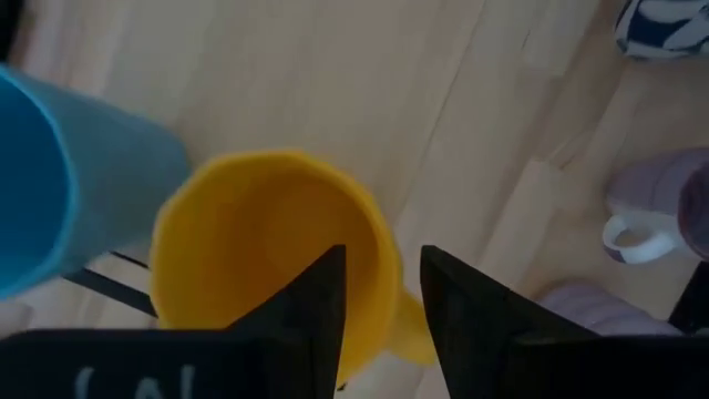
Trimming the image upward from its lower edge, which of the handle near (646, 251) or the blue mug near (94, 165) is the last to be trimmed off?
The blue mug

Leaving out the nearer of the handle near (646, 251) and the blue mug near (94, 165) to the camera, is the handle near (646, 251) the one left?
Yes

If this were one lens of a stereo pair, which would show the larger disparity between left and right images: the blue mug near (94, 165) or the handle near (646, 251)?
The blue mug

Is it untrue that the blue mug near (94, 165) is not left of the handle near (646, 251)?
Yes

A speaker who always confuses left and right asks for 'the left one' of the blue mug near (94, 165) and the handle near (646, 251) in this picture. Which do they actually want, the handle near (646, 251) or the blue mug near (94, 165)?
The handle

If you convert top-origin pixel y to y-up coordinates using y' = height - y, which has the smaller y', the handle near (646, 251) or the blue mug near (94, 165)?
The handle

